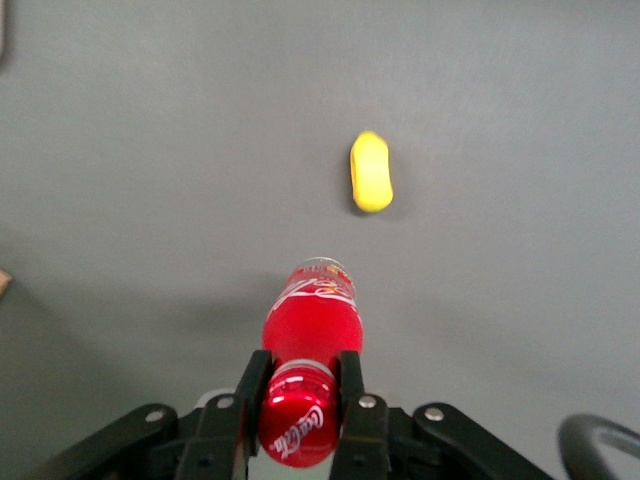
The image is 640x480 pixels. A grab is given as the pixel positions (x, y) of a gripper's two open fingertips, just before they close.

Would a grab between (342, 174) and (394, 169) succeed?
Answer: Yes

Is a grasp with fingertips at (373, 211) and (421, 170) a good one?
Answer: No

